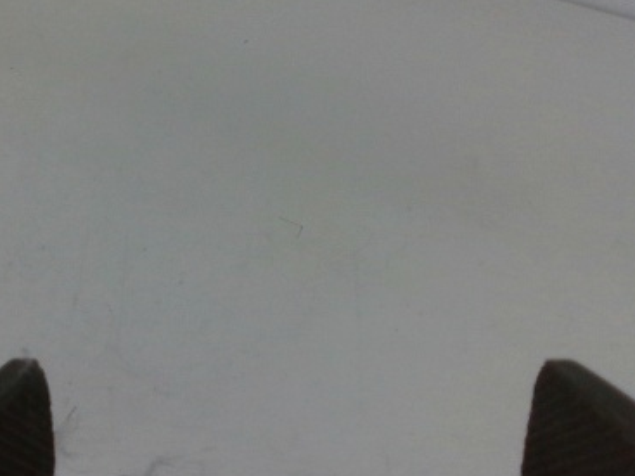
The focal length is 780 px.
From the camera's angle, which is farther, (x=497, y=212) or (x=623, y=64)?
(x=623, y=64)

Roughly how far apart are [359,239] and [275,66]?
132 millimetres

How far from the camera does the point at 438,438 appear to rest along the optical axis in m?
0.394

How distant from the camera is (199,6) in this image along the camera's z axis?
1.697 ft

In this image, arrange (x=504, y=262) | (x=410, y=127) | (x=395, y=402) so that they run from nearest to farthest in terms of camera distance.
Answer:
(x=395, y=402)
(x=504, y=262)
(x=410, y=127)

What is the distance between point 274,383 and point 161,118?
0.594 feet

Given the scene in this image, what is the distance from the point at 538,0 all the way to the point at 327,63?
0.147 m

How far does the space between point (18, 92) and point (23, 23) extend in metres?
0.058

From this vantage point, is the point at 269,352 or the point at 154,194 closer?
the point at 269,352

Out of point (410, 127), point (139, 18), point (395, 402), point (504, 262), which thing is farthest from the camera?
point (139, 18)

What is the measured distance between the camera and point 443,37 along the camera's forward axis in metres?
0.512

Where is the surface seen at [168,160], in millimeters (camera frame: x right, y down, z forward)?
(-89, -47, 461)

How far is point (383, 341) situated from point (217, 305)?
0.294 feet

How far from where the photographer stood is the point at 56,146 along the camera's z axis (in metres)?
0.462

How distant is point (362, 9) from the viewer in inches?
20.47

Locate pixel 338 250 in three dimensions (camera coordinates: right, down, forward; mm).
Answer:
(11, 7, 438)

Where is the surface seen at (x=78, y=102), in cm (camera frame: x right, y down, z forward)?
(-15.0, -8.5, 47.7)

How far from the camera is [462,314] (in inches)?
16.70

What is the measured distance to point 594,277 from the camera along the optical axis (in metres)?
0.438

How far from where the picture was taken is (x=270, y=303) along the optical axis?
1.382 feet

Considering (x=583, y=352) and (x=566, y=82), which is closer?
(x=583, y=352)

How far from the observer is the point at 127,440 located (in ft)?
1.262

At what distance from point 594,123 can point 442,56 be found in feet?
0.325
